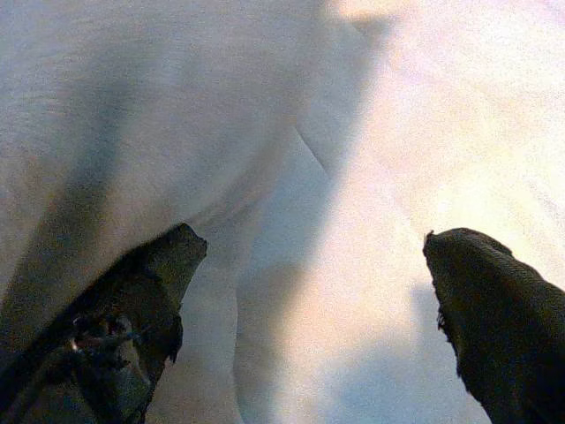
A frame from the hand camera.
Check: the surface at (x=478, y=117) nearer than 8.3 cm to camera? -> No.
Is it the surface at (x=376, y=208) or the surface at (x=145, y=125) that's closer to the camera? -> The surface at (x=145, y=125).
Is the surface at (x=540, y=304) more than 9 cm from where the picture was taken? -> No.
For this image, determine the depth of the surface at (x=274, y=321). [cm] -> I'd say 15.0 cm.
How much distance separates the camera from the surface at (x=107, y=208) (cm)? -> I'd estimate 7.1 cm.
